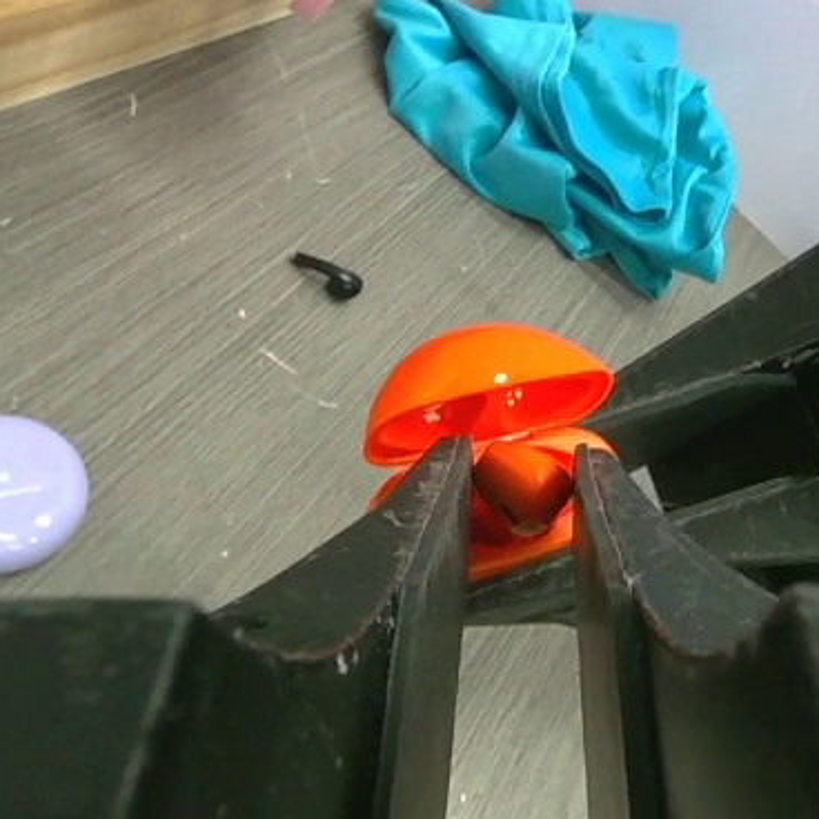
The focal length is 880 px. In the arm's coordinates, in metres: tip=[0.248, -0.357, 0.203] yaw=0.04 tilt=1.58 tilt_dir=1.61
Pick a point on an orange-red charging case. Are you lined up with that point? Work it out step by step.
Orange-red charging case: at (501, 383)
Where the gripper would land if lowered straight down: (506, 468)
Error right in the image ≈ -0.008 m
Error up in the image ≈ 0.006 m
Image right, in the arm's axes = (cos(yaw), sin(yaw)) = (cos(0.04), sin(0.04)) = (0.999, 0.040)
Image up, in the arm's axes = (-sin(yaw), cos(yaw)) = (-0.040, 0.999)
Move = error right × image right + error up × image up = -0.008 × (0.999, 0.040) + 0.006 × (-0.040, 0.999) = (-0.008, 0.006) m
Target = tip + move = (0.248, -0.357) + (-0.008, 0.006) = (0.240, -0.351) m
Length of the move = √((-0.008)² + 0.006²) = 0.010 m
Lined up (within 0.02 m)? 0.010 < 0.02, so yes
